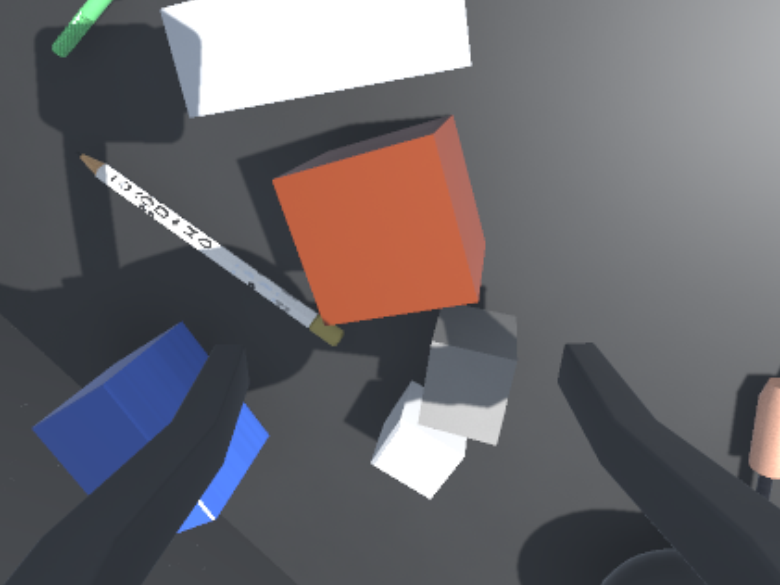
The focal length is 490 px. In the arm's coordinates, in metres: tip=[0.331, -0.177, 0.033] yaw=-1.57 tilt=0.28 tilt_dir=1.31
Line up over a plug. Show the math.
Plug: pixel (773, 432)
Going straight down, the gripper lands at: (431, 283)
Gap right in the picture ≈ 0.115 m
Gap up in the picture ≈ -0.036 m
Picture right, in the arm's axes = (cos(yaw), sin(yaw)) = (cos(-1.57), sin(-1.57)) = (0.001, -1.000)
Picture up, in the arm's axes = (-sin(yaw), cos(yaw)) = (1.000, 0.001)
Move = gap right · picture right + gap up · picture up = 0.115 · (0.001, -1.000) + (-0.036) · (1.000, 0.001) = (-0.036, -0.115) m
Goal = tip + move = (0.331, -0.177) + (-0.036, -0.115) = (0.295, -0.292) m
Distance to move = √((-0.036)² + (-0.115)²) = 0.121 m
Already lined up (within 0.02 m)? 0.121 ≥ 0.02, so no
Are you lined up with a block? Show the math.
Block: pixel (469, 373)
Going straight down, the gripper lands at: (431, 283)
Gap right in the picture ≈ 0.017 m
Gap up in the picture ≈ -0.017 m
Picture right, in the arm's axes = (cos(yaw), sin(yaw)) = (cos(-1.57), sin(-1.57)) = (0.001, -1.000)
Picture up, in the arm's axes = (-sin(yaw), cos(yaw)) = (1.000, 0.001)
Move = gap right · picture right + gap up · picture up = 0.017 · (0.001, -1.000) + (-0.017) · (1.000, 0.001) = (-0.017, -0.017) m
Goal = tip + move = (0.331, -0.177) + (-0.017, -0.017) = (0.314, -0.194) m
Distance to move = √((-0.017)² + (-0.017)²) = 0.024 m
Lined up (within 0.02 m)? 0.024 ≥ 0.02, so no
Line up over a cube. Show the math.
Cube: pixel (415, 447)
Going straight down, the gripper lands at: (431, 283)
Gap right in the picture ≈ 0.000 m
Gap up in the picture ≈ -0.055 m
Picture right, in the arm's axes = (cos(yaw), sin(yaw)) = (cos(-1.57), sin(-1.57)) = (0.001, -1.000)
Picture up, in the arm's axes = (-sin(yaw), cos(yaw)) = (1.000, 0.001)
Move = gap right · picture right + gap up · picture up = 0.000 · (0.001, -1.000) + (-0.055) · (1.000, 0.001) = (-0.055, 0.000) m
Goal = tip + move = (0.331, -0.177) + (-0.055, 0.000) = (0.276, -0.177) m
Distance to move = √((-0.055)² + 0.000²) = 0.055 m
Already lined up (within 0.02 m)? 0.055 ≥ 0.02, so no
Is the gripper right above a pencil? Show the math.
Pencil: pixel (213, 250)
Going straight down, the gripper lands at: (431, 283)
Gap right in the picture ≈ -0.089 m
Gap up in the picture ≈ 0.007 m
Picture right, in the arm's axes = (cos(yaw), sin(yaw)) = (cos(-1.57), sin(-1.57)) = (0.001, -1.000)
Picture up, in the arm's axes = (-sin(yaw), cos(yaw)) = (1.000, 0.001)
Move = gap right · picture right + gap up · picture up = -0.089 · (0.001, -1.000) + 0.007 · (1.000, 0.001) = (0.007, 0.089) m
Goal = tip + move = (0.331, -0.177) + (0.007, 0.089) = (0.338, -0.088) m
Distance to move = √(0.007² + 0.089²) = 0.089 m
Lined up (within 0.02 m)? 0.089 ≥ 0.02, so no
